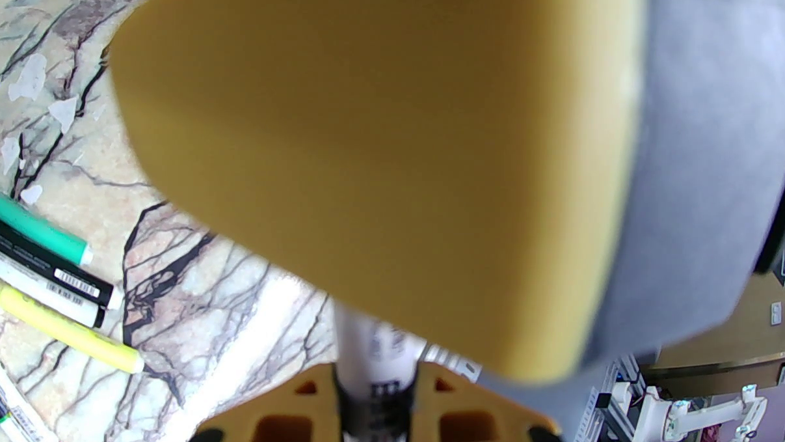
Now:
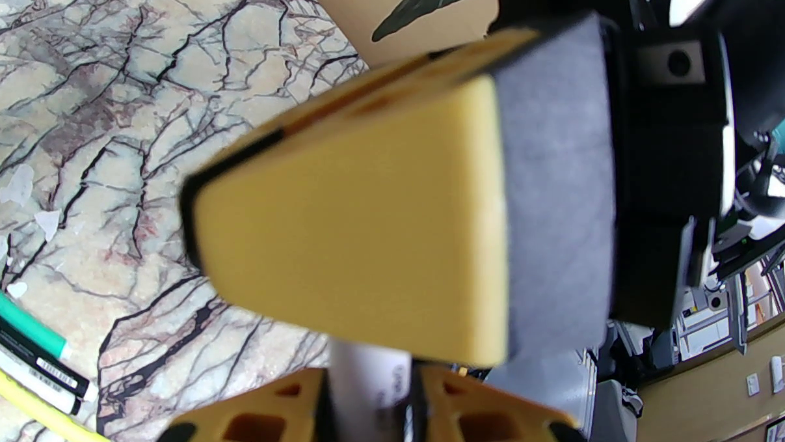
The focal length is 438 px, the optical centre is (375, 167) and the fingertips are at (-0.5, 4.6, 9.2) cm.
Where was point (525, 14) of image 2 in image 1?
out of view
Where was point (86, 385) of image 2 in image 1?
[109, 292]
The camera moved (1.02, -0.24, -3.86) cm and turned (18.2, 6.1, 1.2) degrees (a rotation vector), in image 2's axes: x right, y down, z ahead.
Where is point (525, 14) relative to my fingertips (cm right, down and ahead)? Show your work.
In image 1: out of view, so can't triangulate
Depth by eye ~ 11.3 cm
Right of the camera ~ 4.3 cm
Down from the camera ~ -4.4 cm
Offset = (right, down, depth) - fingertips = (4.3, -4.4, 11.3) - (-0.5, 4.6, 9.2) = (4.8, -9.0, 2.1) cm
Would the fingertips close on that exact spot? no
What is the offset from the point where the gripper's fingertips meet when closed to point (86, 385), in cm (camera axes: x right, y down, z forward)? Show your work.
In image 1: (109, 292)
Lens distortion: too large to triangulate
Depth by eye ~ 19.4 cm
Right of the camera ~ -17.9 cm
Down from the camera ~ 13.5 cm
Offset = (right, down, depth) - fingertips = (-17.9, 13.5, 19.4) - (-0.5, 4.6, 9.2) = (-17.4, 8.9, 10.2) cm
Would the fingertips close on that exact spot? no
